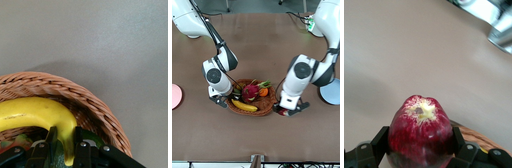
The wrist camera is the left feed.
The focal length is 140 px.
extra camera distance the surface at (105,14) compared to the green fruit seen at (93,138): 4.3 cm
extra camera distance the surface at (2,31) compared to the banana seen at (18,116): 5.5 cm
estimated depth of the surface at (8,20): 21.0 cm
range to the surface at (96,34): 21.2 cm
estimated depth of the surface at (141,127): 23.0 cm
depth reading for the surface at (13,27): 21.1 cm
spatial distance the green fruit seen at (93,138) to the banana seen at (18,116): 9.4 cm
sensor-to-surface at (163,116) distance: 22.7 cm
